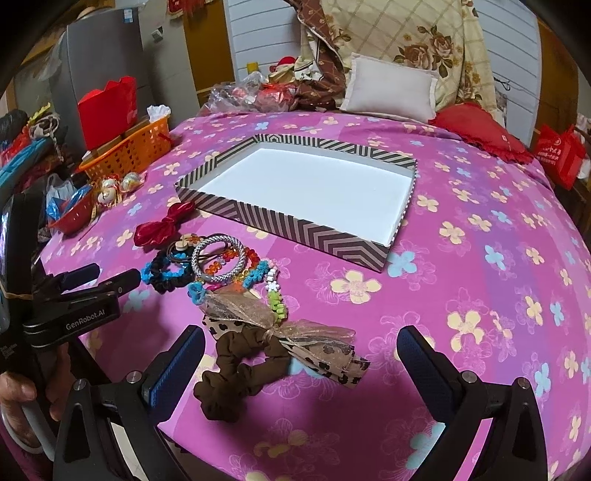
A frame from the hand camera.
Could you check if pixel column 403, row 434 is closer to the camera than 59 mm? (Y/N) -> N
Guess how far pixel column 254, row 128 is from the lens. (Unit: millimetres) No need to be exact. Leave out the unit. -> 588
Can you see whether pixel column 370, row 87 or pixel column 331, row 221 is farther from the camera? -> pixel column 370, row 87
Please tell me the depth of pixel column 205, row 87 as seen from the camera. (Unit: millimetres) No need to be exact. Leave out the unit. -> 1084
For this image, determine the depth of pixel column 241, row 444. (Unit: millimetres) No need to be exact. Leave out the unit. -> 125
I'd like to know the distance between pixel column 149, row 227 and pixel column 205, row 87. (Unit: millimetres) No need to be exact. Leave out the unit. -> 1427
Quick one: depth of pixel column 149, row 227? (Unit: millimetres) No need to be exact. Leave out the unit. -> 273
